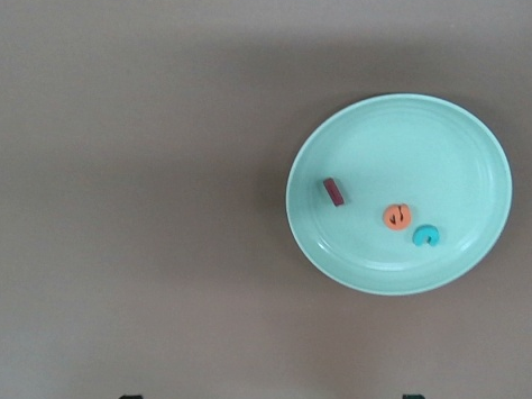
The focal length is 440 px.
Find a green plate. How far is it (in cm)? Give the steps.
Position in the image: (416, 151)
Endpoints: (287, 193), (511, 193)
Span in pixels = 511 - 287 = 224 px
Actual span ≈ 19.3 cm
Depth = focal length * actual span / span in pixels = 440 * 19.3 / 224 = 37.9 cm
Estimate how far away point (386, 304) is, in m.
0.472
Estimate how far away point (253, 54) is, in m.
0.356
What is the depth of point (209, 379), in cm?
55.9
